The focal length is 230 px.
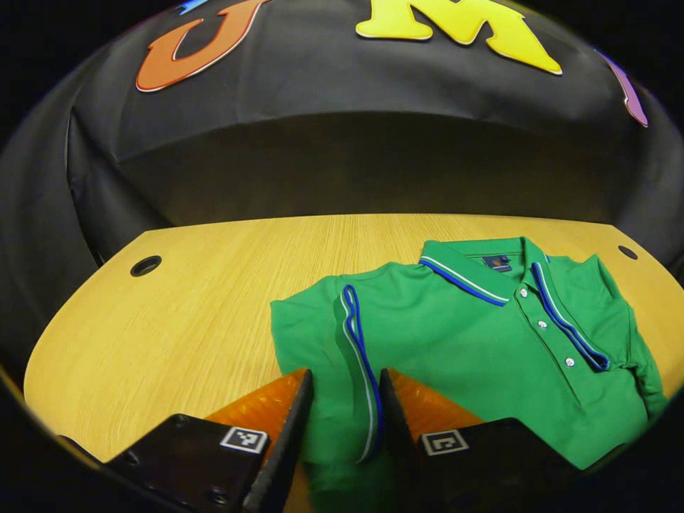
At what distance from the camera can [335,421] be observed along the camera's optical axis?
0.10 metres

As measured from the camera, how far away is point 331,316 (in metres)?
0.17

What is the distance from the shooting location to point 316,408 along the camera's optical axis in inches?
4.32

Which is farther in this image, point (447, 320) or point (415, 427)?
point (447, 320)

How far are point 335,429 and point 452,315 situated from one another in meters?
0.13

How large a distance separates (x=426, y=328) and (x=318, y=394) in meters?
0.09

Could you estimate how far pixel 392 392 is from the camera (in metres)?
0.10

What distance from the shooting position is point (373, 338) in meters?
0.15

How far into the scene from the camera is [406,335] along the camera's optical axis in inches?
6.03

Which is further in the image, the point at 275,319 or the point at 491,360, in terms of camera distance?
the point at 275,319

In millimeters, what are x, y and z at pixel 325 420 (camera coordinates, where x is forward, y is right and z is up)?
(103, -11, -111)

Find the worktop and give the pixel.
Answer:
(195, 320)

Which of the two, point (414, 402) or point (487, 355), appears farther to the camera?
point (487, 355)

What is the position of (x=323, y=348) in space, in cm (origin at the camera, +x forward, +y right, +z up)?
(15.2, -1.3, -7.5)

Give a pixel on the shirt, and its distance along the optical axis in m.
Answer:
[466, 342], 0.140 m

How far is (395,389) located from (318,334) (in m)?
0.08

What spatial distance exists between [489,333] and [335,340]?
121mm

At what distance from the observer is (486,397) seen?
3.91 inches

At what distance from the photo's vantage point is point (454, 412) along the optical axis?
0.235 feet
